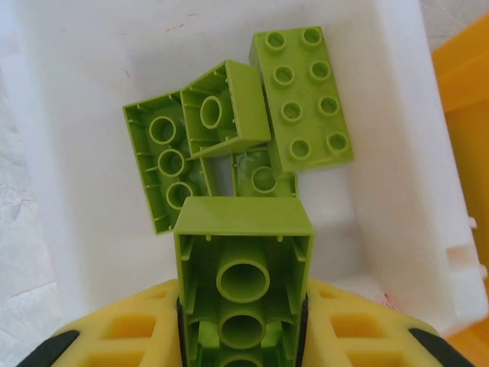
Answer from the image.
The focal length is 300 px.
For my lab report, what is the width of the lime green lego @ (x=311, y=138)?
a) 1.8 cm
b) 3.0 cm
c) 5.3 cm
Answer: b
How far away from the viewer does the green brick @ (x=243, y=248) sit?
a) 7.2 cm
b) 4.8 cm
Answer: a
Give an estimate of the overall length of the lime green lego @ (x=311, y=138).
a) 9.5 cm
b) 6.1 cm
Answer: b
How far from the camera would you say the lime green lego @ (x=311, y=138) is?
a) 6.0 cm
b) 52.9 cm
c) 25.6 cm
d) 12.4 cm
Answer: d
